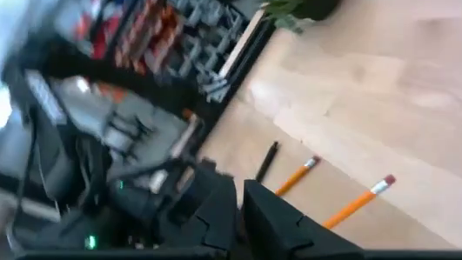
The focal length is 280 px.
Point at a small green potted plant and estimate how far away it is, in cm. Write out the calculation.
Position in the image: (292, 2)
Opposite edges: (264, 7), (335, 7)
Apparent size = 335 - 264 = 71 px
True size: about 11.5 cm
Distance from the camera = focal length * true size / apparent size = 280 * 11.5 / 71 = 45.4 cm
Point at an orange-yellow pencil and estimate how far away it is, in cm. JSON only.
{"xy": [366, 197], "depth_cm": 27.5}
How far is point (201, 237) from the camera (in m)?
0.062
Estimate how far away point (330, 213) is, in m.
0.302
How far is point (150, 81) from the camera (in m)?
0.582
